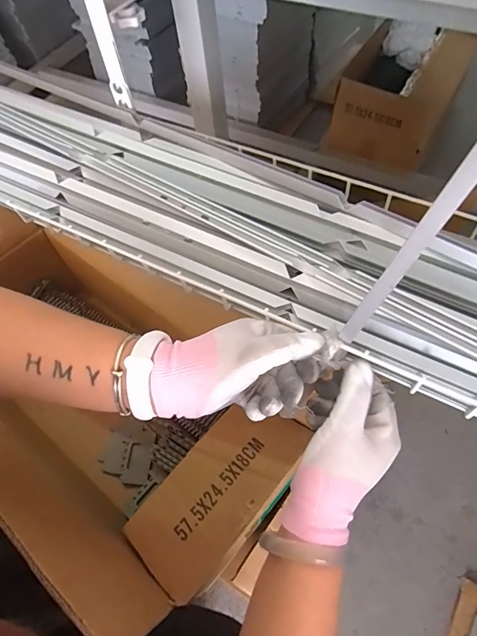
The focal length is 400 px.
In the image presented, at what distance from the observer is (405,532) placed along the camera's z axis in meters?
0.720

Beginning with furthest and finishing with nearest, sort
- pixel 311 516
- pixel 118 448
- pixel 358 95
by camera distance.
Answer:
pixel 358 95, pixel 118 448, pixel 311 516

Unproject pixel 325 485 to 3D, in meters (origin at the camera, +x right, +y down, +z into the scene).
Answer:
(0.065, 0.125, 0.286)

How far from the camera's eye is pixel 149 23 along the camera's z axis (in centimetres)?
115.1

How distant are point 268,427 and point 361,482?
21.1 cm

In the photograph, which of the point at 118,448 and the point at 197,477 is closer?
the point at 197,477

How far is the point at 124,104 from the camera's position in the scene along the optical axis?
497 mm

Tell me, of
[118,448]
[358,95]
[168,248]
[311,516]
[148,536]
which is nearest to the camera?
[311,516]

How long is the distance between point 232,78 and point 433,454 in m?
1.075

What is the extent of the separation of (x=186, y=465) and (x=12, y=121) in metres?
0.476

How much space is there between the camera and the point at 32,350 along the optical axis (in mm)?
300

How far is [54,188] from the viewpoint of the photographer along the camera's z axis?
44.6 centimetres

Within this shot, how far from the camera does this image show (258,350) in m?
0.291

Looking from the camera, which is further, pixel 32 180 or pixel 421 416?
pixel 421 416

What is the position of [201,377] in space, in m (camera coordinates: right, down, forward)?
(-0.027, 0.044, 0.287)

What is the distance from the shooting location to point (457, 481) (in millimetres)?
766

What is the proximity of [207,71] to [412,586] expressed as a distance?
2.966 ft

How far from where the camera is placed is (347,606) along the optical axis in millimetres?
681

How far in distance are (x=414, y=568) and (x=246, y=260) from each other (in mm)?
684

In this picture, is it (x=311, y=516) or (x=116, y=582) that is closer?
(x=311, y=516)

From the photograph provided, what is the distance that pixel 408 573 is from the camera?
68.9 cm

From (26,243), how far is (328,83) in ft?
3.931

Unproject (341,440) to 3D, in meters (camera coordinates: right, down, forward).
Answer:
(0.077, 0.092, 0.288)
